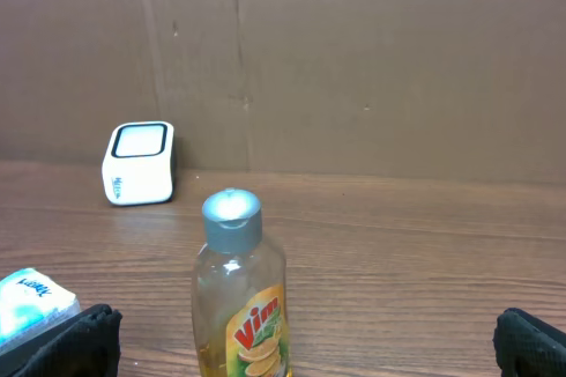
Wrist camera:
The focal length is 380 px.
Suppose someone exchanges the positions of the bottle at (239, 300) and the teal packet at (17, 307); where would the teal packet at (17, 307) sit relative to the bottle at (239, 300) in the photo, right or left?
Options: right | left
right

Which way should the wrist camera pan, left or right, to bring the teal packet at (17, 307) to the middle of the image?
Options: right | left
left

With the picture turned half a revolution, where would the bottle at (239, 300) lie relative to the gripper, left or right?
Options: right | left
right

